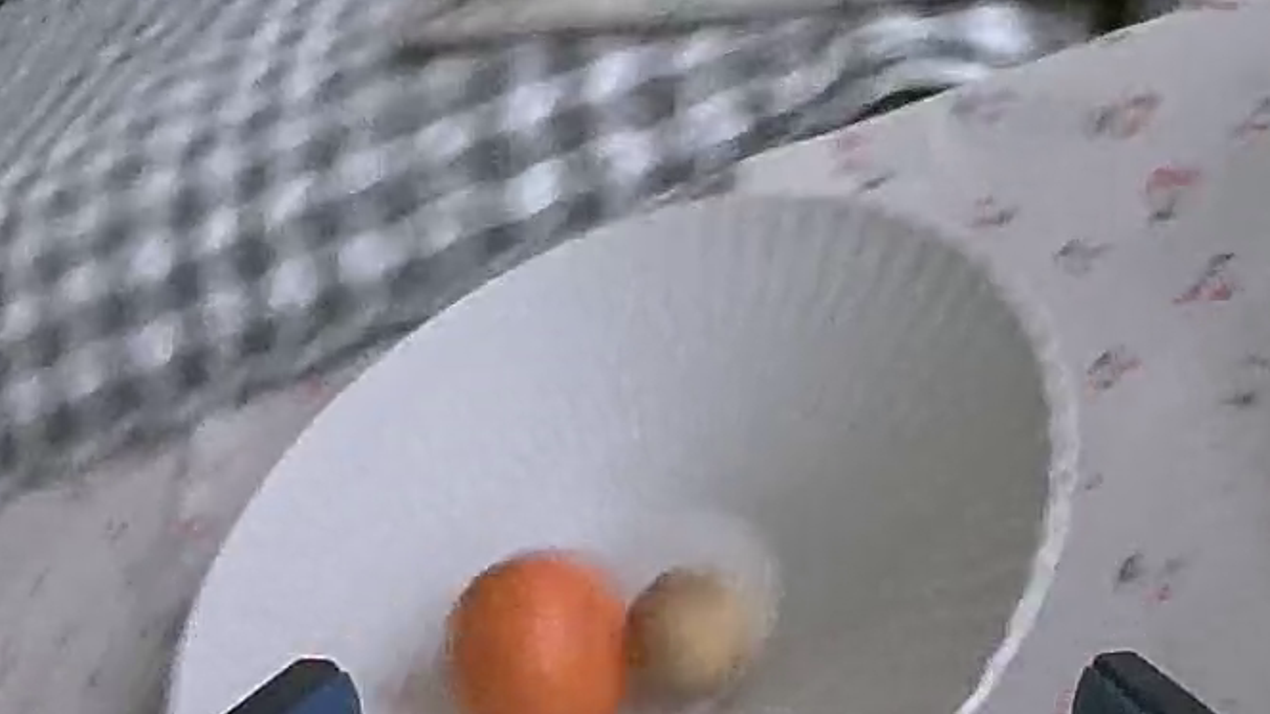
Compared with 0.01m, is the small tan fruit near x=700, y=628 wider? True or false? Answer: True
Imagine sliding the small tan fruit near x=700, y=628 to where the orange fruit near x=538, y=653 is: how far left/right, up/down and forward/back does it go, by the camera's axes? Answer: Left 0.033m; down 0.004m; back 0.007m
